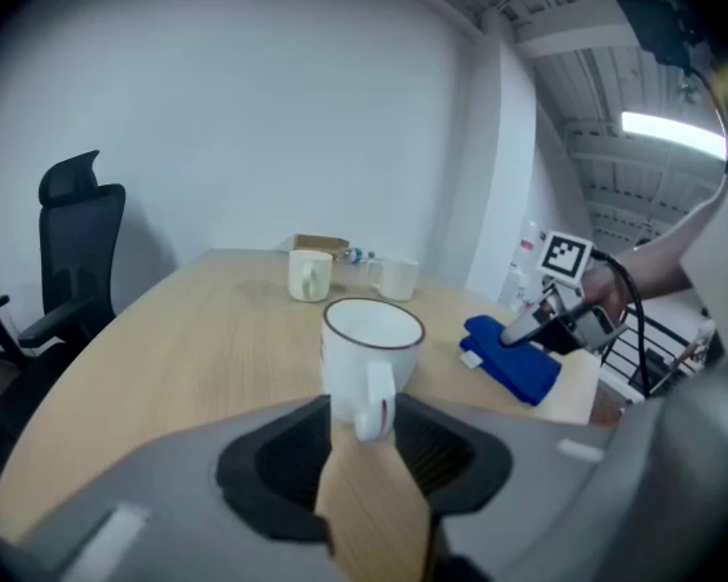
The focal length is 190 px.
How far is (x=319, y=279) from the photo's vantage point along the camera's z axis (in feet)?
1.173

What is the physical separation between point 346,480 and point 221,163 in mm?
998

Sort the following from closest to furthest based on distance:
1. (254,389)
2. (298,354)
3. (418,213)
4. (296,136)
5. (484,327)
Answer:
(254,389)
(298,354)
(484,327)
(296,136)
(418,213)

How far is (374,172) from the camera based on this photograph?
0.871 meters

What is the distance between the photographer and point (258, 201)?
721 mm

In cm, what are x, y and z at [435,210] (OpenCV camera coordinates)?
(42.8, -47.7, 108.8)

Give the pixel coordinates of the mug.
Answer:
[371, 349]

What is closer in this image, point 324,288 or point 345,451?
point 345,451

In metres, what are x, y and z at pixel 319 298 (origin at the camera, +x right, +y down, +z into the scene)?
(-0.088, 0.015, 0.378)

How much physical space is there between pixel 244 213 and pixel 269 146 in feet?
0.996

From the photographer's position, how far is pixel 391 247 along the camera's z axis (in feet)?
3.465

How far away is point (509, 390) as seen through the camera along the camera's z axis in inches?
8.53

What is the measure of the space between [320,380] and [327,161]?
2.936 ft

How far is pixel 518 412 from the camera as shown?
0.180m

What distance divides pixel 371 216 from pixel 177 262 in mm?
940

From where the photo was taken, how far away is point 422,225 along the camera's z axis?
108.8 cm

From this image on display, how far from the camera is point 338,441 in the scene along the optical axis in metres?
0.130

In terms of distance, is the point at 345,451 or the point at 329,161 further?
the point at 329,161
